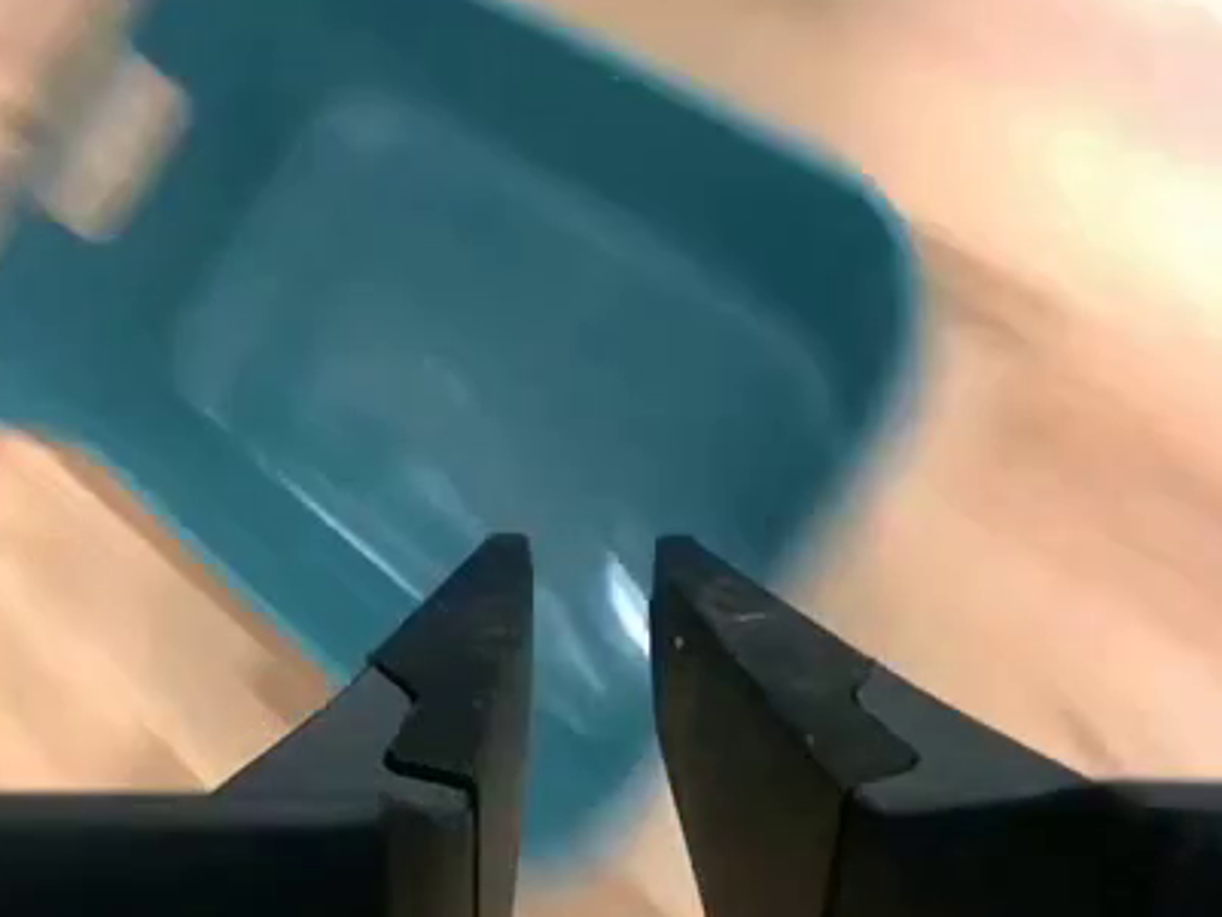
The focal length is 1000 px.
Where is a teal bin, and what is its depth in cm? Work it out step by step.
Position in the image: (483, 303)
Opposite edges: (163, 164), (771, 571)
Apparent span = sqrt((771 - 163)^2 + (571 - 164)^2) = 732 px
True span: about 19.0 cm
Distance = focal length * true span / apparent span = 1000 * 19.0 / 732 = 26.0 cm
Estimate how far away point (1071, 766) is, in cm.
21.3
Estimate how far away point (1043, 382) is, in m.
0.223
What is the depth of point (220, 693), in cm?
29.0
